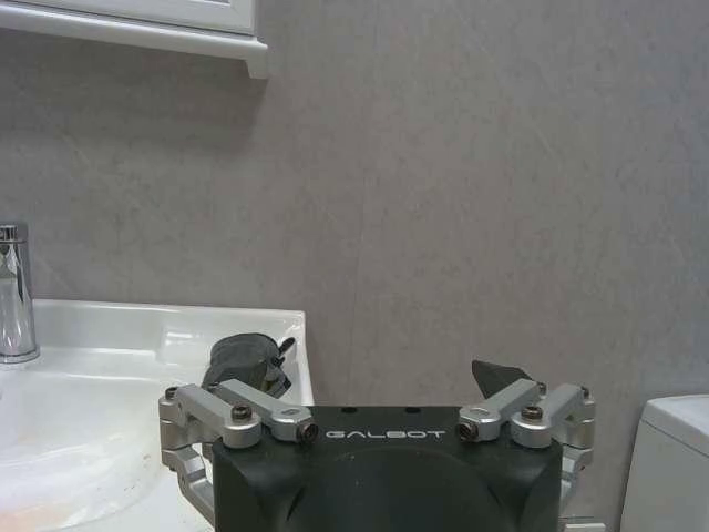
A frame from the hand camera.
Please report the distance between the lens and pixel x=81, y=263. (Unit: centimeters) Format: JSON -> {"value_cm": 67}
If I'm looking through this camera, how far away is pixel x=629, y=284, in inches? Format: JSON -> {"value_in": 32}
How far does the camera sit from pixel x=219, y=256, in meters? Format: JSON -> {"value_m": 0.70}
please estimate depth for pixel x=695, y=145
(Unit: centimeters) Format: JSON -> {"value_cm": 80}
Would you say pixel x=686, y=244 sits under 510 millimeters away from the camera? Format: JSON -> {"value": false}
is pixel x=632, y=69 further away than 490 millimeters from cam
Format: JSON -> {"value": true}
